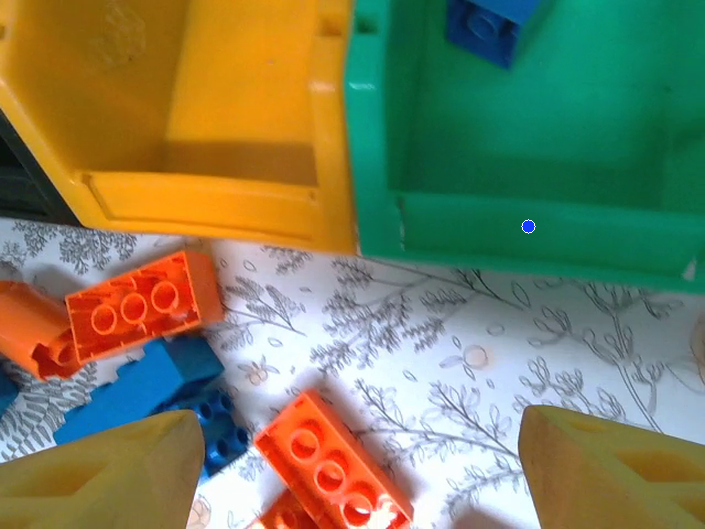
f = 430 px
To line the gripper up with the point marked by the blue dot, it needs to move 2.1 inches to the right.
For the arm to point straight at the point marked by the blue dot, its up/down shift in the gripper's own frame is 1.0 inches up.
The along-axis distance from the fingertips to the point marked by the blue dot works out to 2.2 inches.
